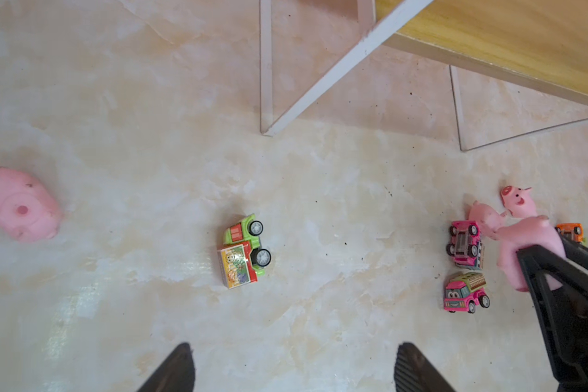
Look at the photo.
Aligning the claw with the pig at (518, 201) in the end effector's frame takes 11.8in to the right and 5.0in down.
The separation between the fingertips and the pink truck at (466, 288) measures 12.5in.
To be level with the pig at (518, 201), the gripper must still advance 11.8in.
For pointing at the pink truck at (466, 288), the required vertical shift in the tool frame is down.
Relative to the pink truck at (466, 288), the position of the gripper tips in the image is lower.
